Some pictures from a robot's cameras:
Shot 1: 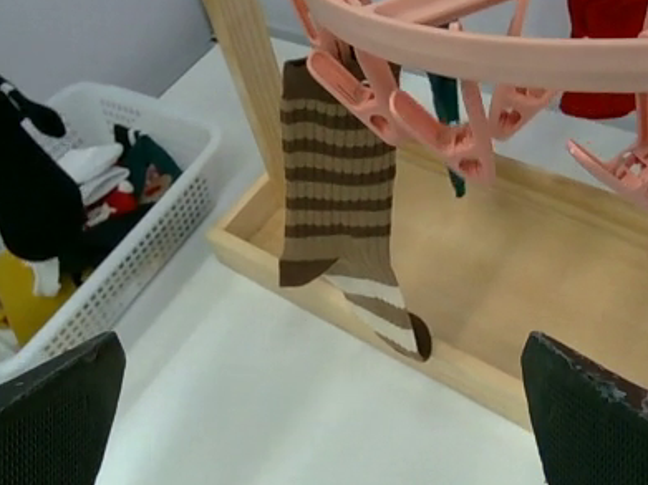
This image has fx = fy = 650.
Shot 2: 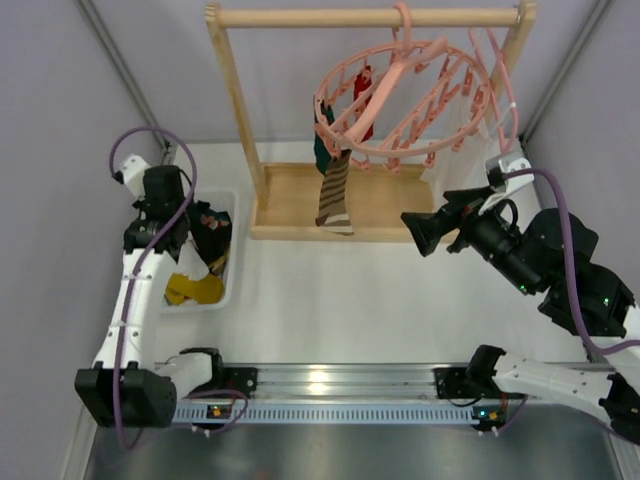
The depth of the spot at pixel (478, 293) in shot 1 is 63 centimeters.
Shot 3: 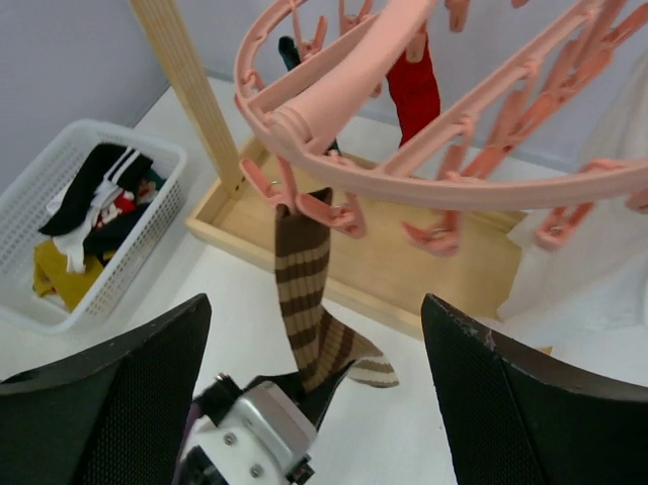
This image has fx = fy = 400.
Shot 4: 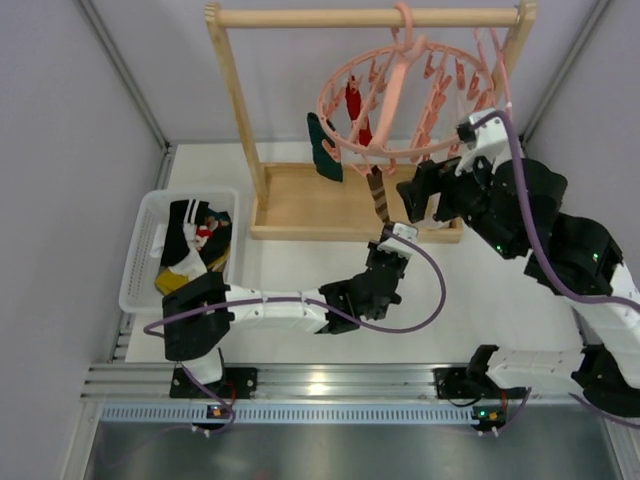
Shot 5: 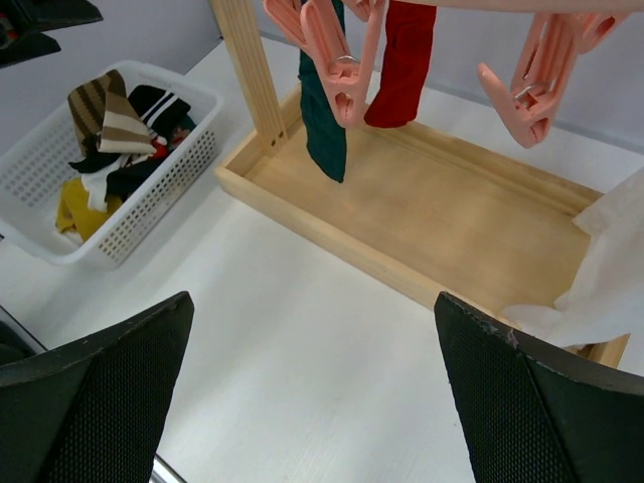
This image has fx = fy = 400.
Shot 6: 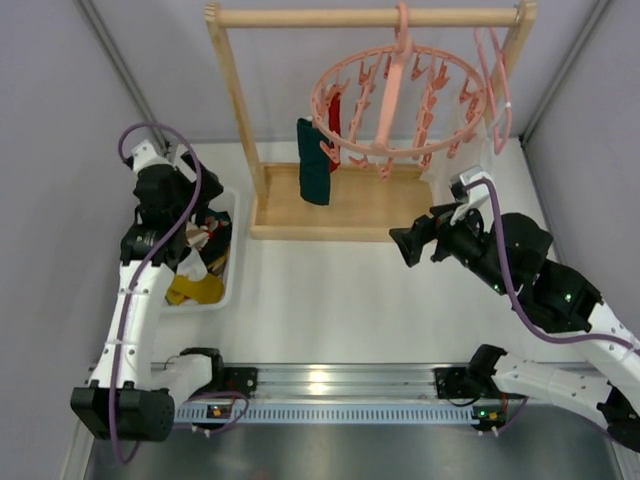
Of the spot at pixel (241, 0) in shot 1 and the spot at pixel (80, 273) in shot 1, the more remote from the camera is the spot at pixel (80, 273) in shot 1.
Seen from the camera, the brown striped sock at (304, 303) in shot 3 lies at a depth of 27 centimeters.
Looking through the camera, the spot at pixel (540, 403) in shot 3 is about 7 centimeters away.
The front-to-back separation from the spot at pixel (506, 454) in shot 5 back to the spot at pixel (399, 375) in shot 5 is 37 centimeters.
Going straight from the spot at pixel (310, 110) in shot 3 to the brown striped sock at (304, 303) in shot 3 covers 13 centimeters.
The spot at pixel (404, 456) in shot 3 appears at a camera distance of 51 centimeters.
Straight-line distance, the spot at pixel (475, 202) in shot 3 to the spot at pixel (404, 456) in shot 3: 44 centimeters.
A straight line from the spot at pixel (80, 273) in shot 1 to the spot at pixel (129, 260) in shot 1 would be 7 centimeters long.
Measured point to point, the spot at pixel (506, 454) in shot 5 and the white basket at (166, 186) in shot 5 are 58 centimeters apart.
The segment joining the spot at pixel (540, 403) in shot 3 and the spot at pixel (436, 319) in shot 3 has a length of 6 centimeters.
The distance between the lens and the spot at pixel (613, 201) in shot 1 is 61 centimeters.
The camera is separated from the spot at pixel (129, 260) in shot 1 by 66 centimeters.
